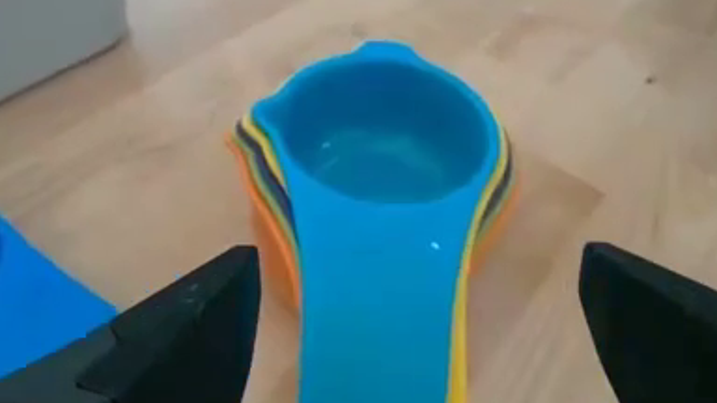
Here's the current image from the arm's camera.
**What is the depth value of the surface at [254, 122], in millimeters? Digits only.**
173

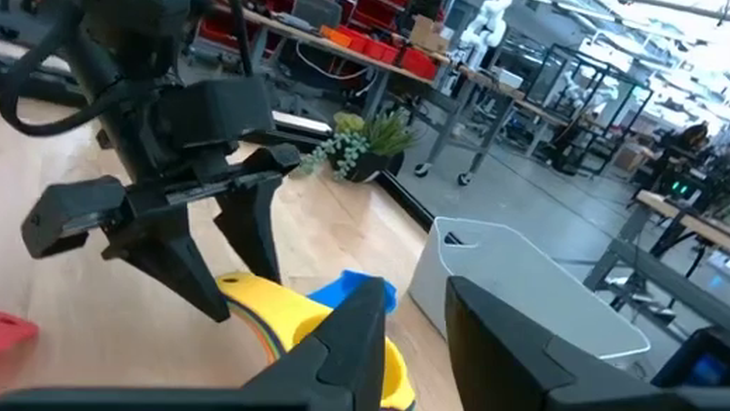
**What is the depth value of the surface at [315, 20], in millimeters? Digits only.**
3517

